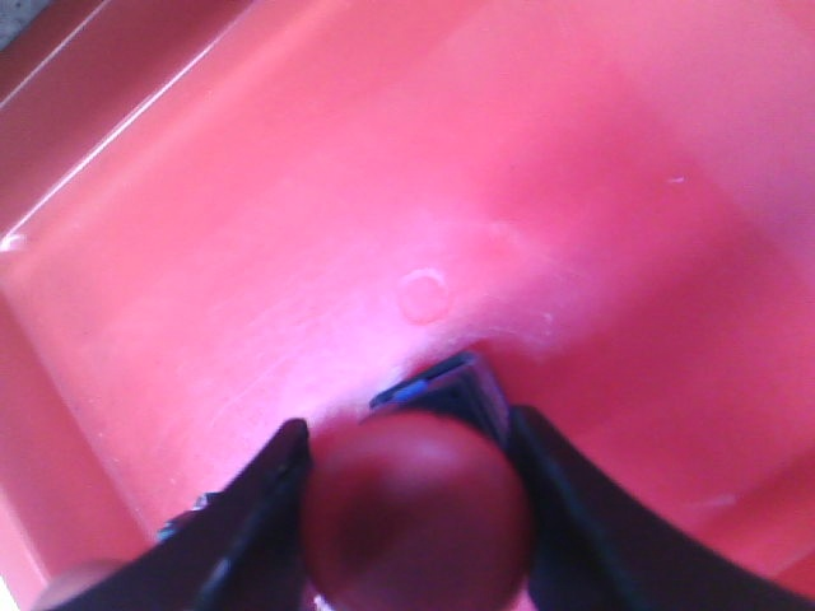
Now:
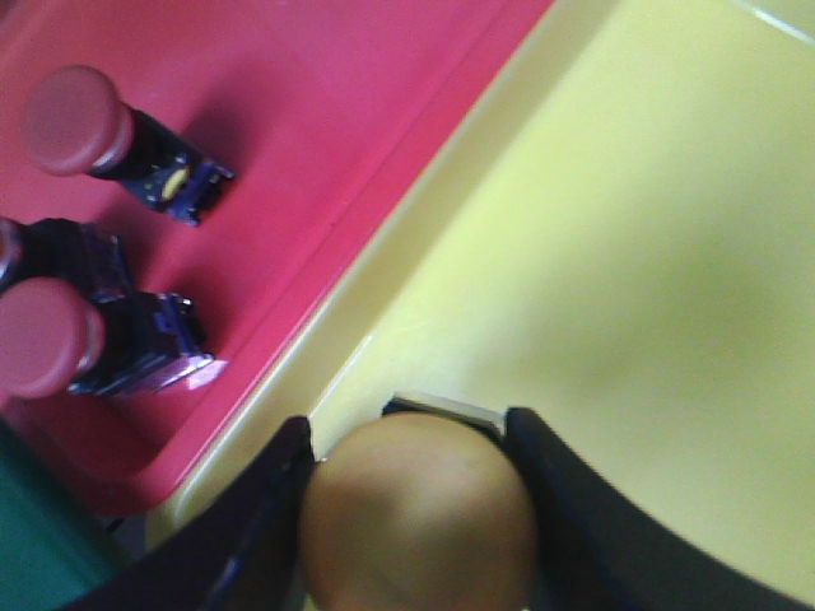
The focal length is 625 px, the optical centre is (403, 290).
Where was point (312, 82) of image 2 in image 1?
[720, 341]
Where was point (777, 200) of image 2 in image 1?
out of view
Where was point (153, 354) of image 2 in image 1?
out of view
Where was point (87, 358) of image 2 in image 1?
out of view
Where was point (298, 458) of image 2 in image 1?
on the gripper
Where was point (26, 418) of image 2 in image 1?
out of view
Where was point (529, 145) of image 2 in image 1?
out of view
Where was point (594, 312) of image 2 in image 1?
out of view
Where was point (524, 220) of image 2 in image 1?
out of view
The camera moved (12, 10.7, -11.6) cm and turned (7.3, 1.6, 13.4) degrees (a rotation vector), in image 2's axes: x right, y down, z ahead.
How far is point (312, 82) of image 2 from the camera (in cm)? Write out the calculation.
Match in image 1: (720, 341)
Lens distortion: small
With the camera's turn undone = (720, 341) rotated by (-7.3, -1.6, -13.4) degrees = (714, 347)
Shift in x = 714 - 312 = 402 px
Pixels from centre = 714 - 403 = 311 px
Depth = (focal length * move right - pixels from centre * move ahead) / shift = (625 * 12 - 311 * (-11.6)) / 402 = (7500 - (-3607.6)) / 402 = 11107.6 / 402 = 27.6 cm
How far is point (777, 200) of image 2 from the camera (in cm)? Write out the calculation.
Match in image 1: out of view, so can't triangulate
Depth by eye ~ 22.9 cm
